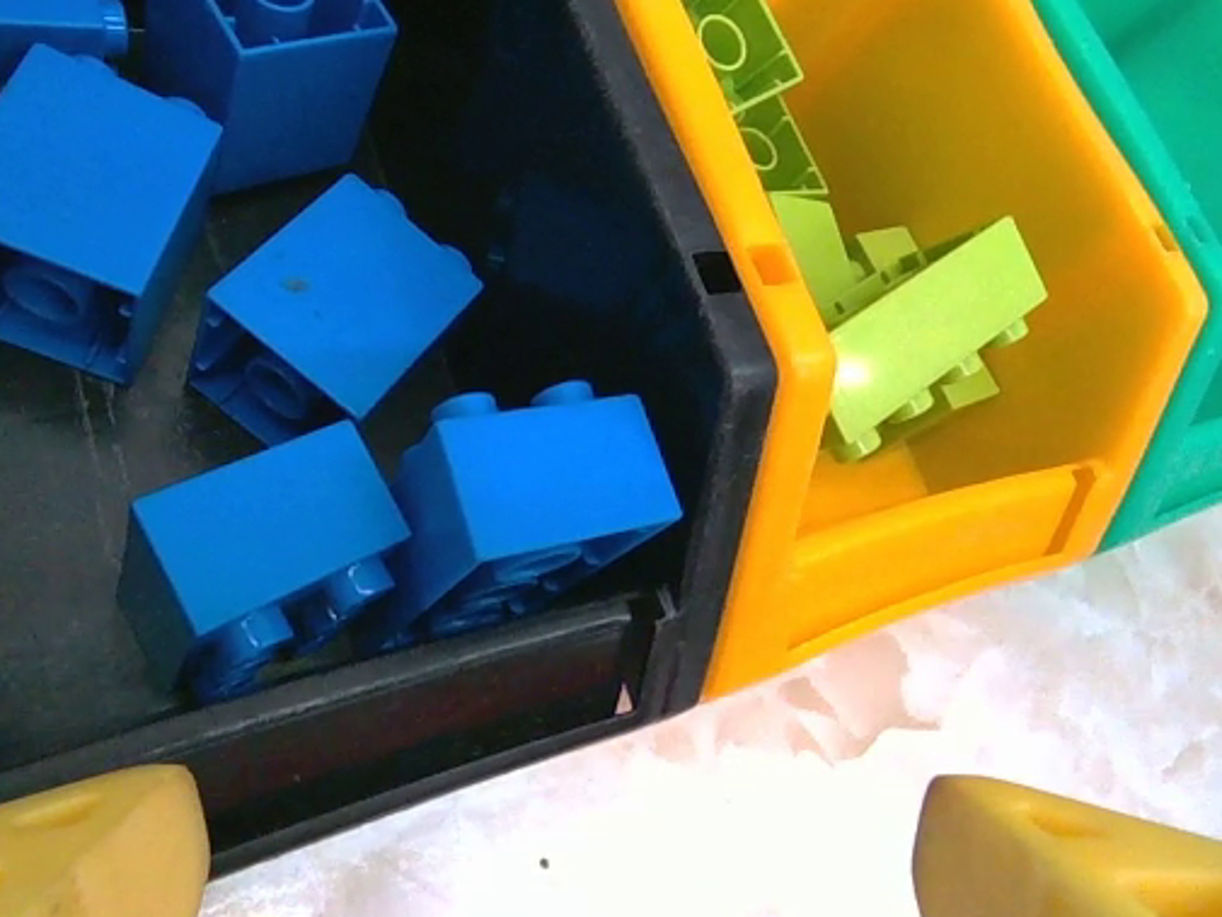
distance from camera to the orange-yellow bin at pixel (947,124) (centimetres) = 23
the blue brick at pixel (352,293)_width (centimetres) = 3
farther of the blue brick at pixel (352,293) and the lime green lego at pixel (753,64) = lime green lego
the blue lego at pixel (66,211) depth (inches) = 6
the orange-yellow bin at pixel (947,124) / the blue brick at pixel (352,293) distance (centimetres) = 15
